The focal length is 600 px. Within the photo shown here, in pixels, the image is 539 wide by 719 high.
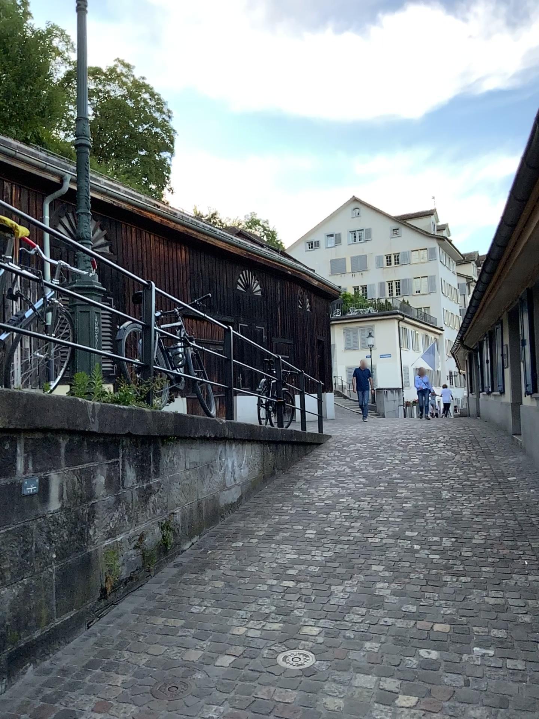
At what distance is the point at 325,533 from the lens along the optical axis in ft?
15.8

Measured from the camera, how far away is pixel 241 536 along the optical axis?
4.83m

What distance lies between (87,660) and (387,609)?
161 centimetres

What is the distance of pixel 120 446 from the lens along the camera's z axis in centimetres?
376

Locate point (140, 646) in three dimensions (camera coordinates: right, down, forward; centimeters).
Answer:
(-65, 149, 303)

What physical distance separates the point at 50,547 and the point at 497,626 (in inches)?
92.1

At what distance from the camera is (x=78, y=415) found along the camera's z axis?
3158 mm

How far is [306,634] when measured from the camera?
3096 mm

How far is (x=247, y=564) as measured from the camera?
13.7ft

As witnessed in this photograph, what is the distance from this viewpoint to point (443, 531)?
15.5ft

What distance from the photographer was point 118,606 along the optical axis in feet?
11.5

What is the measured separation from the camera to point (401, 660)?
282 cm

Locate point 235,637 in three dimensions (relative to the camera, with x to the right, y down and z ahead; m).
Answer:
(-0.17, 1.48, 3.09)

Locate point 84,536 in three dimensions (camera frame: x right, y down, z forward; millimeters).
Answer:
(-1029, 1032, 3344)

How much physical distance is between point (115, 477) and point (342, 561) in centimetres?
167
